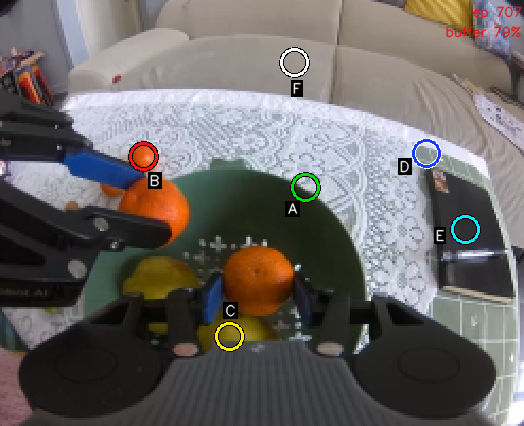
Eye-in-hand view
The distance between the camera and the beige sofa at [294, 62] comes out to 61.1 centimetres.
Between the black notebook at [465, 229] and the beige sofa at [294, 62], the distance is 62.7 centimetres.
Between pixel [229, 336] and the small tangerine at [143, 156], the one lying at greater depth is the small tangerine at [143, 156].
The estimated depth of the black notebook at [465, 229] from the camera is 24.2 centimetres.
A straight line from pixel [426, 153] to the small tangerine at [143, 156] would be 46.8 centimetres long.
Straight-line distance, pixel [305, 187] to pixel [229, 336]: 21.1 centimetres.
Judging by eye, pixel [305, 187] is 30.4 centimetres from the camera.
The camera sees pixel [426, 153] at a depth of 35.8 centimetres.
